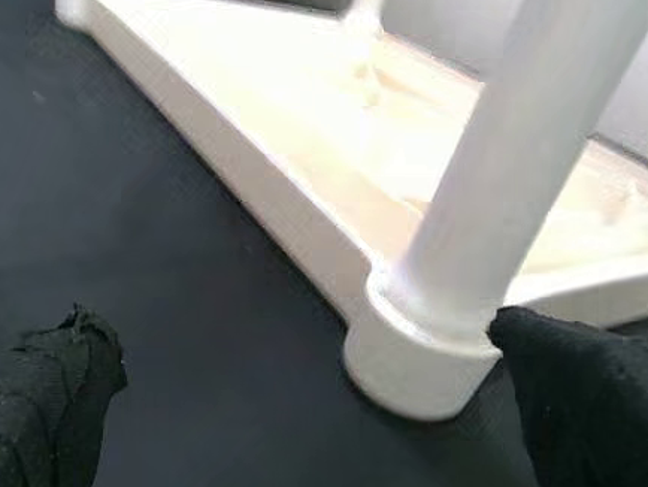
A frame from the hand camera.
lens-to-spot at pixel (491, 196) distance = 18.4 cm
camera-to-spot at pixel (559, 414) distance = 8.5 cm
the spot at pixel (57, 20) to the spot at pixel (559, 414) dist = 51.8 cm
